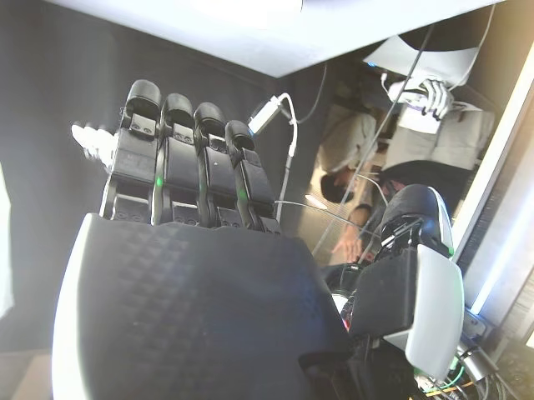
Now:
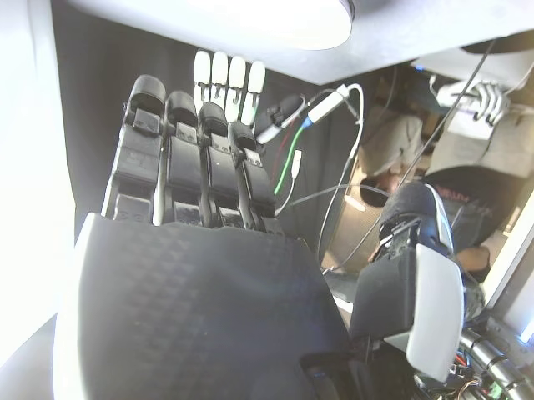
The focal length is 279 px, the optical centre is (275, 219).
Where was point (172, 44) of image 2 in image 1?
[120, 31]
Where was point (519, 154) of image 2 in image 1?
[463, 148]
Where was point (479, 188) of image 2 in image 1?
[429, 181]
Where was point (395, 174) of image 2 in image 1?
[352, 170]
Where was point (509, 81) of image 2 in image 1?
[452, 77]
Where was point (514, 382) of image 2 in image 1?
[468, 350]
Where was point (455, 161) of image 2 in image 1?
[407, 156]
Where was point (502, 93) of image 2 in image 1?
[446, 89]
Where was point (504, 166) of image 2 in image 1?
[450, 160]
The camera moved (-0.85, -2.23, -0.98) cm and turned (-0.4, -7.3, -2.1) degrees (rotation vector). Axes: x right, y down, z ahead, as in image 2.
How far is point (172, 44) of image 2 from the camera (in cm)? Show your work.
Match in image 1: (120, 31)
Lens distortion: too large to triangulate
Depth by eye ~ 73.3 cm
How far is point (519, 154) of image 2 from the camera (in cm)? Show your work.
Match in image 1: (463, 148)
Lens distortion: too large to triangulate
Depth by eye ~ 113.3 cm
